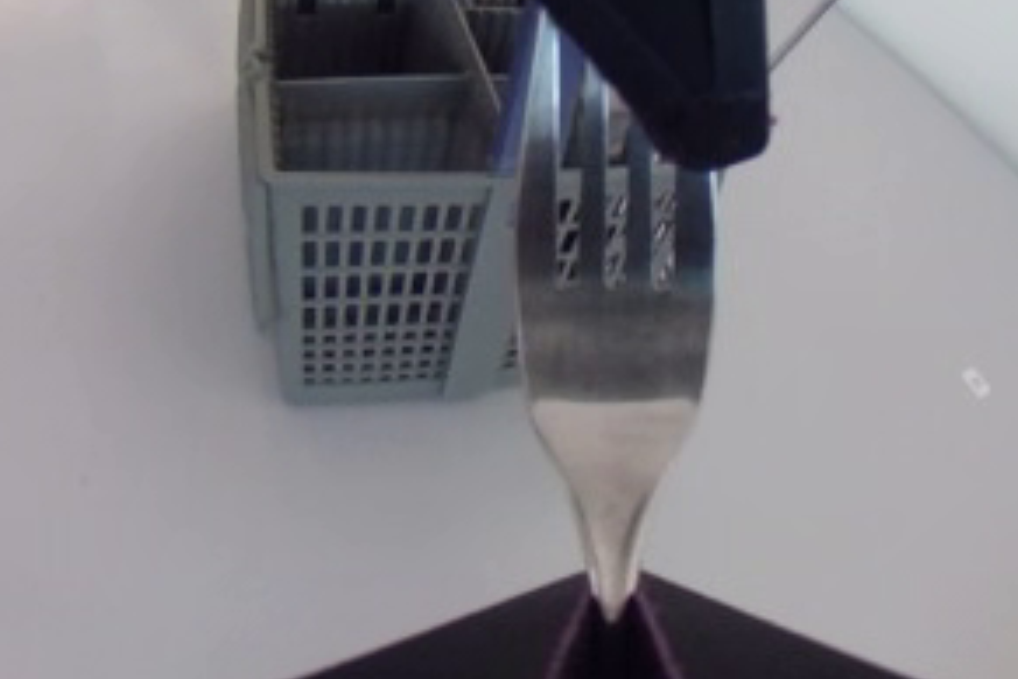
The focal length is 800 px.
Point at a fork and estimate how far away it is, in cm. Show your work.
Pixel: (620, 313)
Endpoints: (519, 321), (711, 321)
Size in pixels = 711 - 519 = 192 px
Physical size ≈ 2.4 cm
Depth = focal length × physical size / size in pixels = 800 × 2.4 / 192 = 10.0 cm
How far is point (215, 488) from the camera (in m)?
0.26
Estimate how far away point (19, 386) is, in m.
0.25
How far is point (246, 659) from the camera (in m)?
0.23
